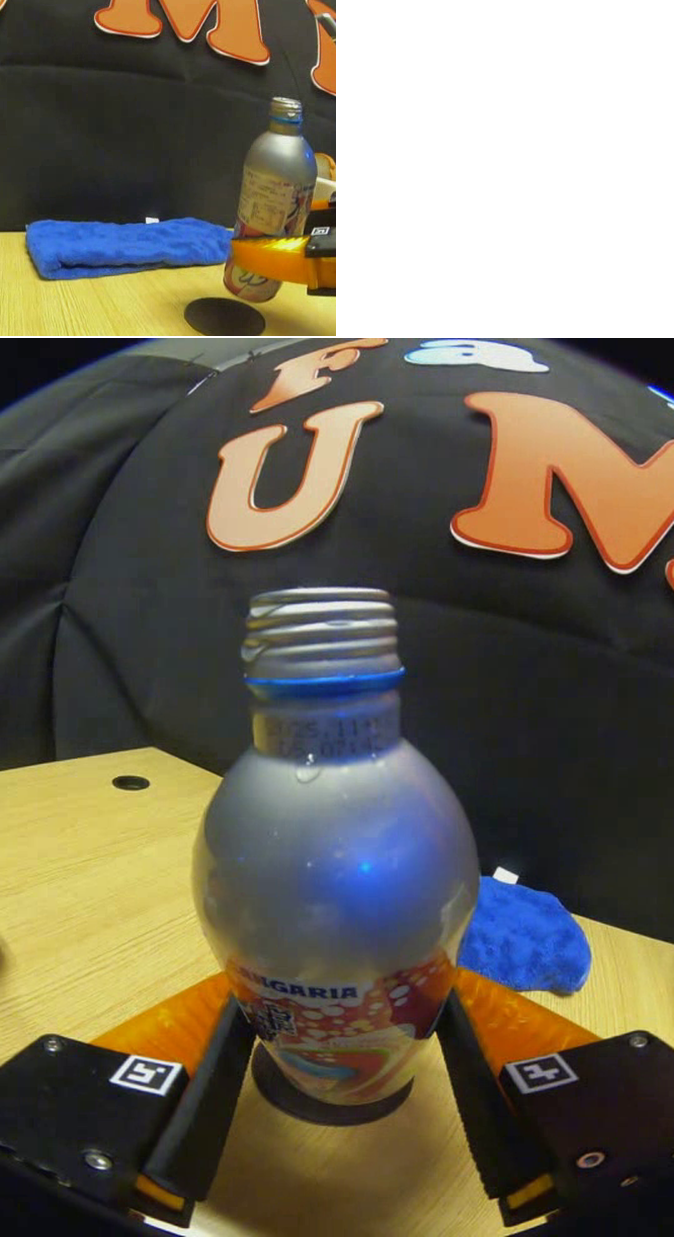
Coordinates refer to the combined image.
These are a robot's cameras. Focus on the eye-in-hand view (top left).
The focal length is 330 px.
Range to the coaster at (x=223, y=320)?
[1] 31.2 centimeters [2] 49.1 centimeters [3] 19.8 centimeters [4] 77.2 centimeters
[1]
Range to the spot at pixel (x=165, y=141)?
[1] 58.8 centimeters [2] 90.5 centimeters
[1]
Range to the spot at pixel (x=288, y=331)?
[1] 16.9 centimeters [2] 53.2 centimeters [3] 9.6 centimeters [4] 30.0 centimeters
[4]
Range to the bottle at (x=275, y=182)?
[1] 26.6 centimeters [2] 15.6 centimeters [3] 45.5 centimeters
[1]
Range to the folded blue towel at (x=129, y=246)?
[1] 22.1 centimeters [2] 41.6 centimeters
[2]
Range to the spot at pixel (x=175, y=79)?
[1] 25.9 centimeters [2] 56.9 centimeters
[2]
